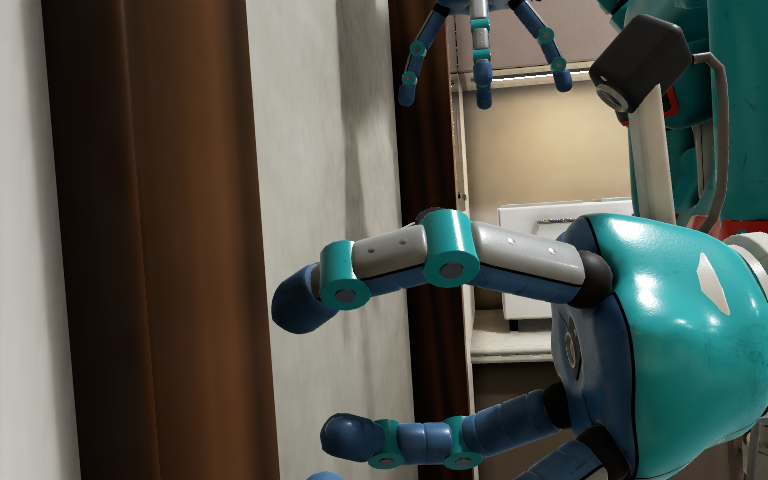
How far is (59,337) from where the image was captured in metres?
0.098

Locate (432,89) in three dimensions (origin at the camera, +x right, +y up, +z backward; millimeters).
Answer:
(72, 222, -1031)

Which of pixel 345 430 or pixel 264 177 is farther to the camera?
pixel 264 177

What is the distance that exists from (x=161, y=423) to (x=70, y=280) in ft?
0.080

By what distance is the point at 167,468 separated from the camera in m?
0.102

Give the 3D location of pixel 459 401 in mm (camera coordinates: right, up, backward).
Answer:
(113, -243, -1049)

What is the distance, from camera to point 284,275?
44.2 cm

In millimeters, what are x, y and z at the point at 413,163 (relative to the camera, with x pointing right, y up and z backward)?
(44, 114, -1041)

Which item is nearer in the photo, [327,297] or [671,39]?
[327,297]

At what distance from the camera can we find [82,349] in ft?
0.328

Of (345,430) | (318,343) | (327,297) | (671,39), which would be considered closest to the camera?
(327,297)

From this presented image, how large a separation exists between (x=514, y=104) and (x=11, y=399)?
2.044m

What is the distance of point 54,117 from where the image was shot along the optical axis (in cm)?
9.9

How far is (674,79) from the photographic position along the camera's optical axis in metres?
0.214

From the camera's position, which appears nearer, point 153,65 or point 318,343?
point 153,65

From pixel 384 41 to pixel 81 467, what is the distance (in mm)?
921

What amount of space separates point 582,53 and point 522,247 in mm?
1667

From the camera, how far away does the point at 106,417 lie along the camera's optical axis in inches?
3.94

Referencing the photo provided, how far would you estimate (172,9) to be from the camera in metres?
0.113

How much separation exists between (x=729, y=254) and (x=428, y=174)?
843 millimetres

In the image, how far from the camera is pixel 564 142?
2.026 m

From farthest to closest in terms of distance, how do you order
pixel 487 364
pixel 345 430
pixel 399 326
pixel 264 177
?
pixel 487 364
pixel 399 326
pixel 264 177
pixel 345 430
